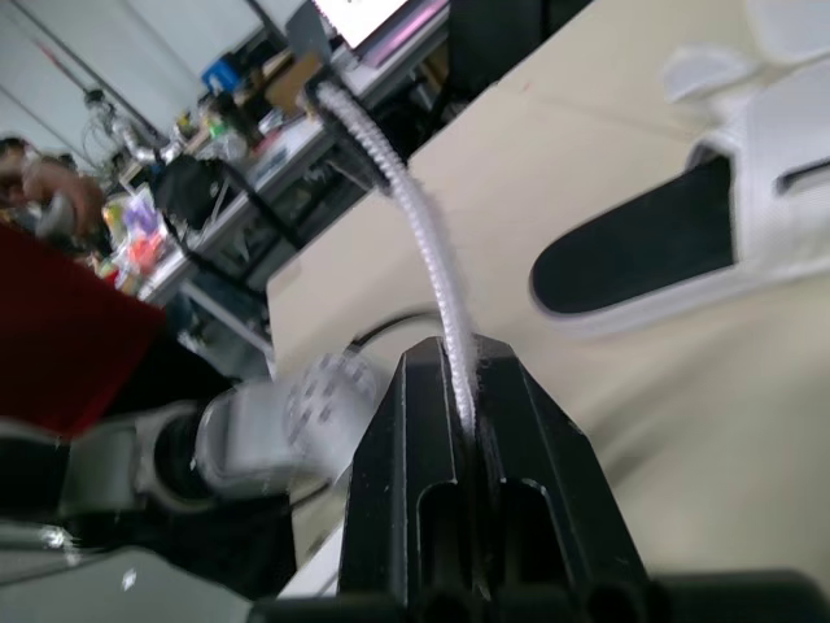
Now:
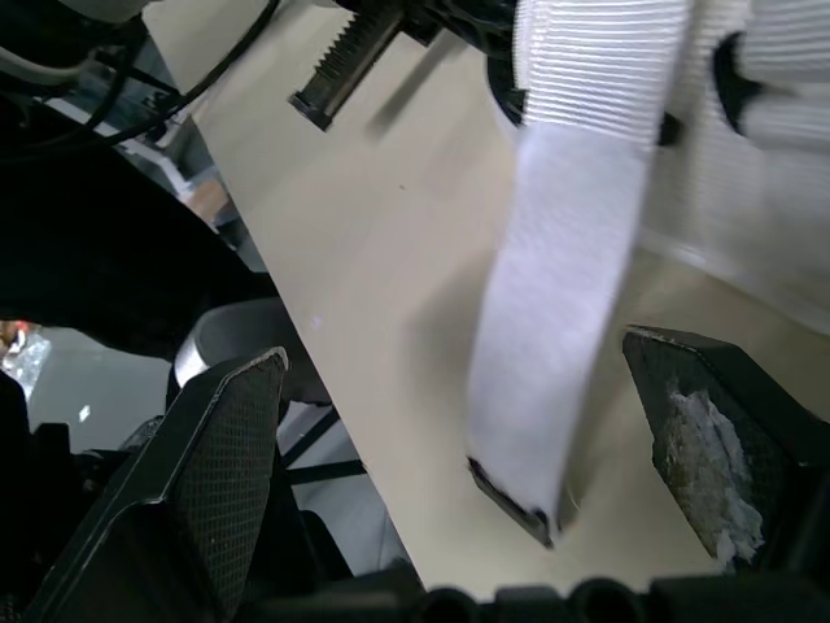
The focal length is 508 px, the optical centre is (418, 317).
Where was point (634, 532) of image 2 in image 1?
out of view
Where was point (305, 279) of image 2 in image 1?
out of view
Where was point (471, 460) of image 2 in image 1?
out of view
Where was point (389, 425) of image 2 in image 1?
out of view
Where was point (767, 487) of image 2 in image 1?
on the gripper
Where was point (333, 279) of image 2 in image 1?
out of view
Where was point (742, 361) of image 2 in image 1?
on the gripper
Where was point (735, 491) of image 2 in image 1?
on the gripper
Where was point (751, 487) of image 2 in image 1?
on the gripper
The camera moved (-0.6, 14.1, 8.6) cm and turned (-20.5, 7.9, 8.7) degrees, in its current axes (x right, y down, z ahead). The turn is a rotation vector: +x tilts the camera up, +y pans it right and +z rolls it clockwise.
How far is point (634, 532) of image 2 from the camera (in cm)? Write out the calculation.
Match in image 1: out of view, so can't triangulate
Estimated depth ≈ 10.2 cm
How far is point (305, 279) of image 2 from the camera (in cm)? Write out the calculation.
Match in image 1: out of view, so can't triangulate
Estimated depth ≈ 18.8 cm
